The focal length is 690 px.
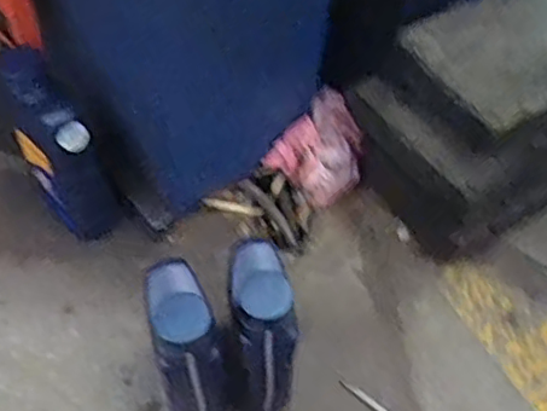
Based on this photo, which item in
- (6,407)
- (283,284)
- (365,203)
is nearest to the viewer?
(283,284)

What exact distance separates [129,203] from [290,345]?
33.3cm

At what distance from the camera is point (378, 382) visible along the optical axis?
0.775 m

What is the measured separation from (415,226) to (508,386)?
0.220 metres

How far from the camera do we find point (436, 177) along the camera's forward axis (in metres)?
0.748

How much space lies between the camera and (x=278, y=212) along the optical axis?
912mm

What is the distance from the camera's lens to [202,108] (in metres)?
0.880

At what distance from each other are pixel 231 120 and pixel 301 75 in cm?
11.0

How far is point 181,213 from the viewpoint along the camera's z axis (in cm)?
88.3

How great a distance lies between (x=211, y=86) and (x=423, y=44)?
27.4 cm

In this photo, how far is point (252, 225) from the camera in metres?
0.903

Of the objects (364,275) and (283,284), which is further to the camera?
(364,275)

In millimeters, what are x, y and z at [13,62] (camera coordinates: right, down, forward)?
(-270, -149, 722)

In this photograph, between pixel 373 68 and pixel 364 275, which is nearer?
pixel 373 68

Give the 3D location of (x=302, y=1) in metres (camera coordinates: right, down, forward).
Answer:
(0.033, -0.232, 0.783)

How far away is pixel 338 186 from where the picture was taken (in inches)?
35.35

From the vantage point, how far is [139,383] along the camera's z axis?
75.7 cm

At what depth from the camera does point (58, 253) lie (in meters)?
0.830

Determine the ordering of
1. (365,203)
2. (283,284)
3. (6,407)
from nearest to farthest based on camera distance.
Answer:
(283,284) → (6,407) → (365,203)

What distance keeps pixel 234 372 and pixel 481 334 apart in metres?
0.335

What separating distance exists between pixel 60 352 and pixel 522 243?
578 mm

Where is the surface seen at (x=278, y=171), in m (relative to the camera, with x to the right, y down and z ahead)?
(0.006, -0.045, 0.897)
